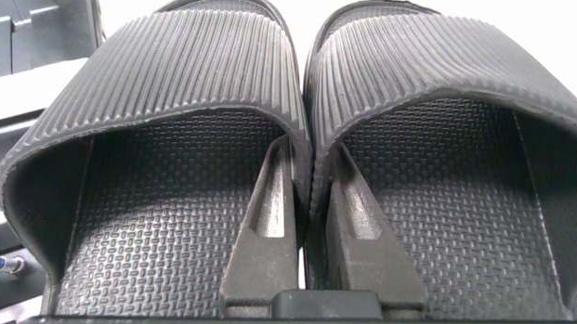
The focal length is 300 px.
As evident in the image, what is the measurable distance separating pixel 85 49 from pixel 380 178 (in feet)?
1.167

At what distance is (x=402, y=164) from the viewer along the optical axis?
12.6cm

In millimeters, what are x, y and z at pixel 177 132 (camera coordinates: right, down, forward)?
(-47, -13, 128)

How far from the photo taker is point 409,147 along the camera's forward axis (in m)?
0.129

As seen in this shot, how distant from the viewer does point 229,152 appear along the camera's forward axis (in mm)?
127

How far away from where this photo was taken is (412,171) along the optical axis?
125mm

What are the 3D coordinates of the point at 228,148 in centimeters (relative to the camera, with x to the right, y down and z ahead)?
(-2.5, -0.6, 12.7)

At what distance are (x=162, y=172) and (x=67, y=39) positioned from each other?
312 mm

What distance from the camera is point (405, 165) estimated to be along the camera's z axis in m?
0.126

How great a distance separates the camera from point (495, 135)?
5.08 inches

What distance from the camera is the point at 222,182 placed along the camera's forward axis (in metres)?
0.122

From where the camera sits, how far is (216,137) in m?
0.128

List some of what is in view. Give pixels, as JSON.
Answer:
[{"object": "black slippers", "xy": [295, 115]}]

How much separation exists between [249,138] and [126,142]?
4.9 cm
